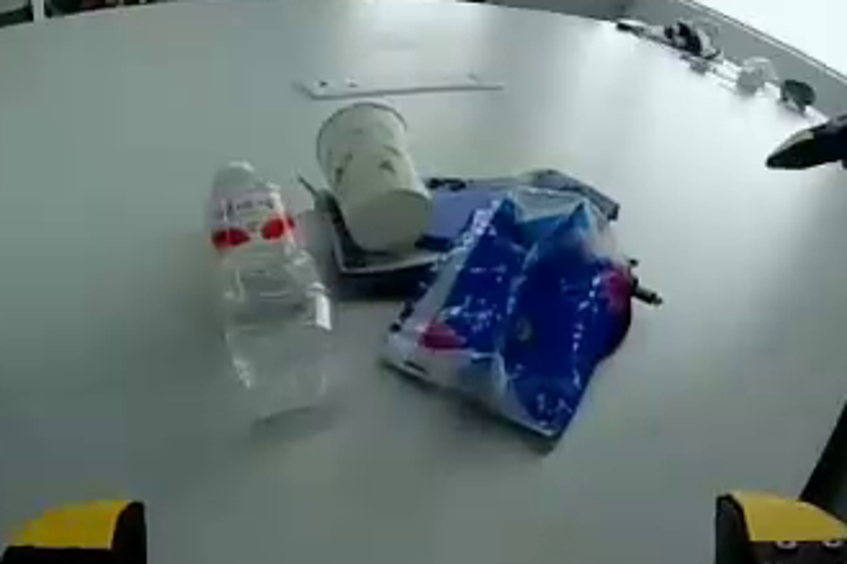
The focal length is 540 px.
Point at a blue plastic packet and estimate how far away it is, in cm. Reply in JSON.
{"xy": [521, 312], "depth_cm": 29.3}
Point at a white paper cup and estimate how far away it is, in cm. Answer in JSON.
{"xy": [382, 197], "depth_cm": 31.2}
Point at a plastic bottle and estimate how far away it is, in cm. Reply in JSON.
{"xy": [274, 300], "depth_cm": 24.8}
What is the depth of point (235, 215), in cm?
27.6
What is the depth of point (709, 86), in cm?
118.5
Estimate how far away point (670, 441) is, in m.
0.275
